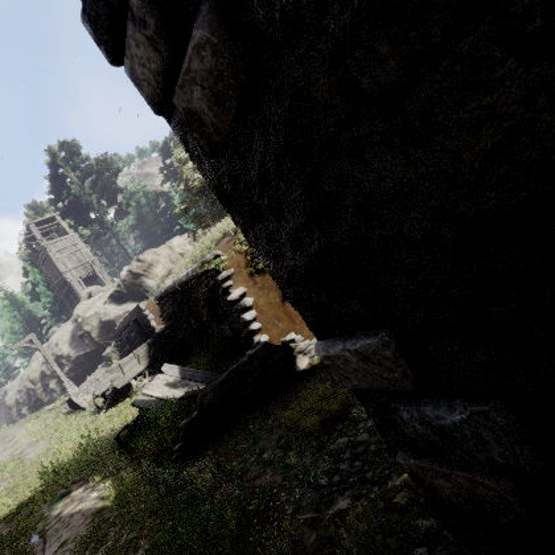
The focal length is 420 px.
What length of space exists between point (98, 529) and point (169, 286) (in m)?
8.52

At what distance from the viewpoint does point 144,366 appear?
16.2m

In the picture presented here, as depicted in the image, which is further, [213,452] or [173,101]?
[213,452]

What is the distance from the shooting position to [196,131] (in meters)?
2.42

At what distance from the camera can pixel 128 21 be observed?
7.62 feet

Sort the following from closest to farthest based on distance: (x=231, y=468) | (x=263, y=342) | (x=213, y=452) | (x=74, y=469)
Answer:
(x=231, y=468)
(x=213, y=452)
(x=263, y=342)
(x=74, y=469)

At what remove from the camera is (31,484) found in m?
10.8

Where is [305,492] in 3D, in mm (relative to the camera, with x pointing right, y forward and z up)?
(345, 4887, -2605)

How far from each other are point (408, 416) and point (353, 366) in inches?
15.7

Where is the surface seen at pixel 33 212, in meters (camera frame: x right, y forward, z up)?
(-27.36, 45.90, 7.20)

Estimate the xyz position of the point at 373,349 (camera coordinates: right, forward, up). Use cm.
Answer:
(50, 227, -39)

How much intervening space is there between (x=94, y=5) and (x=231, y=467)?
5.72 metres

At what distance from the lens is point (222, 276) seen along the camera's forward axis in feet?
29.5

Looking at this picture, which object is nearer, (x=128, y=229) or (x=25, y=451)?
(x=25, y=451)

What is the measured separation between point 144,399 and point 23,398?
34315 millimetres

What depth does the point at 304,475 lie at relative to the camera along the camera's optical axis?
5.10 m

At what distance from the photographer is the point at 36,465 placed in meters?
12.0

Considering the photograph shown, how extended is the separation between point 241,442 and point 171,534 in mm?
2016

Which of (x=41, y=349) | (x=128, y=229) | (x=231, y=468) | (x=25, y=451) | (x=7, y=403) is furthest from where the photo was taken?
(x=128, y=229)

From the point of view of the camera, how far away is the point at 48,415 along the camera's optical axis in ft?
74.3

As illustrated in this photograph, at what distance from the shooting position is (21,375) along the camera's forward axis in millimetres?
38079

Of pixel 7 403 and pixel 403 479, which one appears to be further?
pixel 7 403

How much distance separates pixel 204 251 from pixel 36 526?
286 inches
